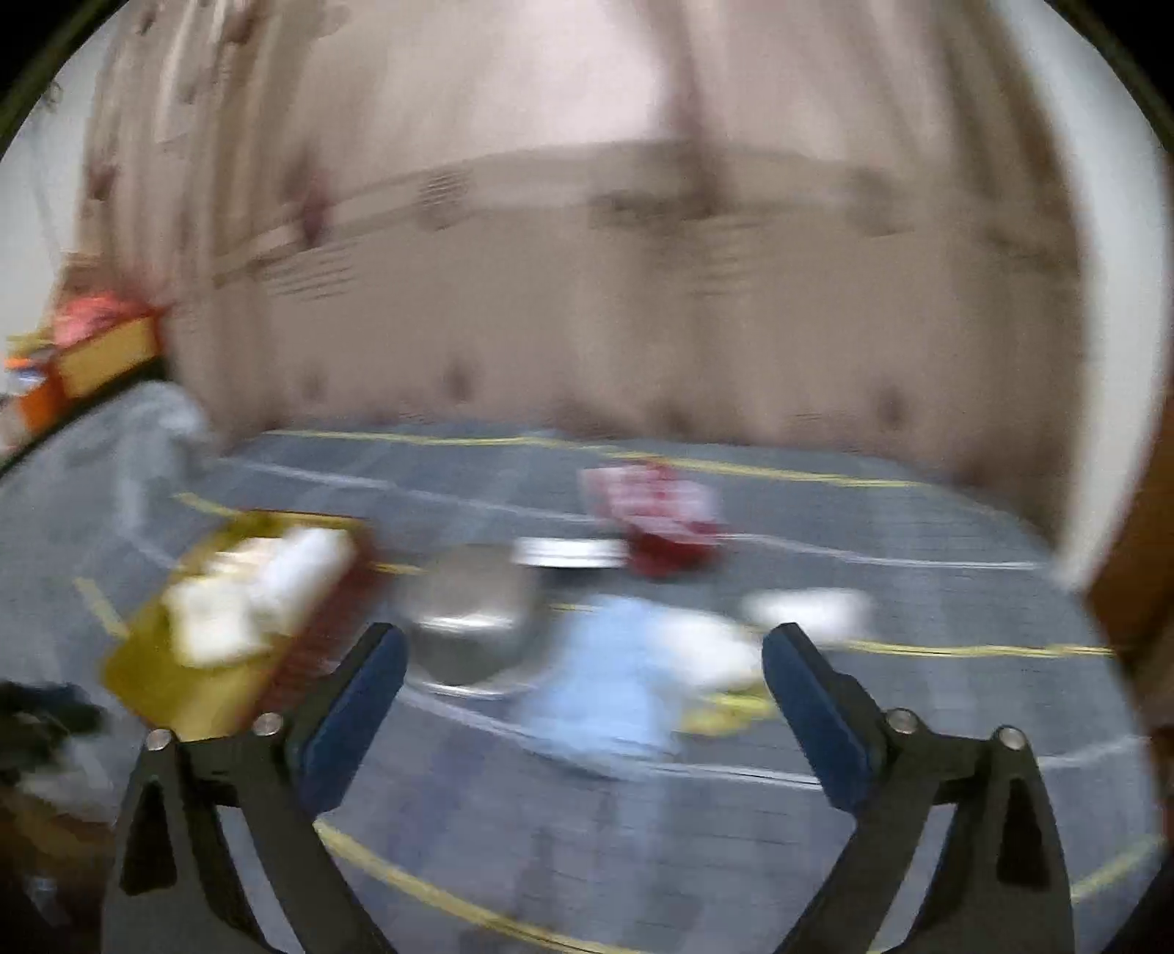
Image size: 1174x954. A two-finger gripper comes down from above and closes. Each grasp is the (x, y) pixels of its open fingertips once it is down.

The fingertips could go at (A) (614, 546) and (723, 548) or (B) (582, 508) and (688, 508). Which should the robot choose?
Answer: A

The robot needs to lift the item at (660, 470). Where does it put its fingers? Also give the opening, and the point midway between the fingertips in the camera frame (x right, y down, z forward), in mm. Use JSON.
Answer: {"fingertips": [[602, 506], [704, 500]], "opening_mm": 90, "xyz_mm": [60, 5, 386]}

